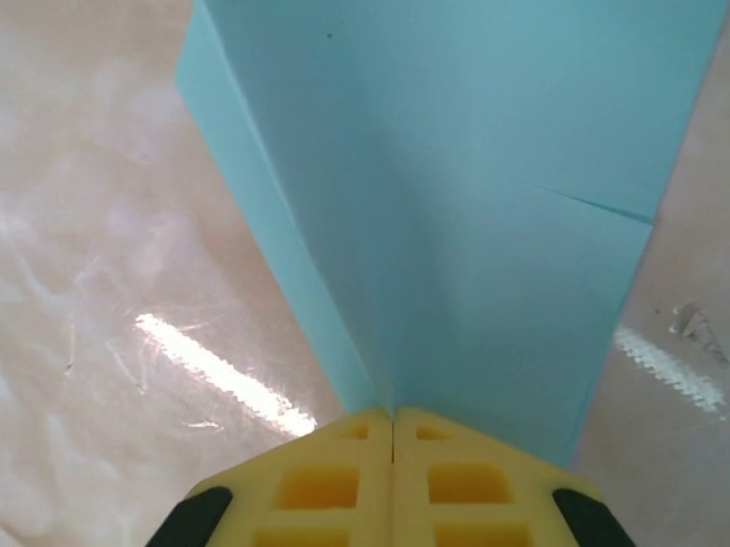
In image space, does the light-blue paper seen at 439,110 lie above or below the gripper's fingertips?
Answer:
above
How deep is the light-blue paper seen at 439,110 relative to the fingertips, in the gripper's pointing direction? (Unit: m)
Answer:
0.03
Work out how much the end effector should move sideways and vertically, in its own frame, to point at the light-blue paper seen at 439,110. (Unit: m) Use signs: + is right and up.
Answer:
0.01, 0.05
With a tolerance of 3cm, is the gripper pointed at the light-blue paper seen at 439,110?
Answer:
no
